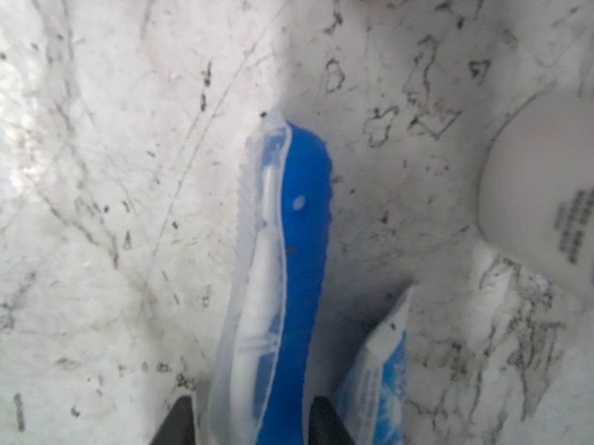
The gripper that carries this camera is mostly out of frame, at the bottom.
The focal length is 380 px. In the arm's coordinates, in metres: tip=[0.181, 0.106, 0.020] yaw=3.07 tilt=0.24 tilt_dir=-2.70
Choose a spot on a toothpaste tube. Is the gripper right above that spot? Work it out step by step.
Toothpaste tube: pixel (377, 377)
Spot straight below the gripper: (256, 422)
Offset right in the picture ≈ 0.028 m
Offset up in the picture ≈ 0.014 m
Picture right, in the arm's axes = (cos(yaw), sin(yaw)) = (cos(3.07), sin(3.07)) = (-0.997, 0.072)
Picture up, in the arm's axes = (-sin(yaw), cos(yaw)) = (-0.072, -0.997)
Move = offset right * picture right + offset up * picture up = 0.028 * (-0.997, 0.072) + 0.014 * (-0.072, -0.997) = (-0.029, -0.012) m
Goal = tip + move = (0.181, 0.106) + (-0.029, -0.012) = (0.152, 0.094) m
Distance to move = sqrt((-0.029)^2 + (-0.012)^2) = 0.031 m
Lined up (within 0.02 m)? 0.031 >= 0.02, so no
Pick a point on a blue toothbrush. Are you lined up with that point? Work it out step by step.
Blue toothbrush: pixel (277, 288)
Spot straight below the gripper: (256, 422)
Offset right in the picture ≈ 0.003 m
Offset up in the picture ≈ 0.038 m
Picture right, in the arm's axes = (cos(yaw), sin(yaw)) = (cos(3.07), sin(3.07)) = (-0.997, 0.072)
Picture up, in the arm's axes = (-sin(yaw), cos(yaw)) = (-0.072, -0.997)
Move = offset right * picture right + offset up * picture up = 0.003 * (-0.997, 0.072) + 0.038 * (-0.072, -0.997) = (-0.006, -0.038) m
Goal = tip + move = (0.181, 0.106) + (-0.006, -0.038) = (0.175, 0.068) m
Distance to move = sqrt((-0.006)^2 + (-0.038)^2) = 0.038 m
Lined up (within 0.02 m)? 0.038 >= 0.02, so no
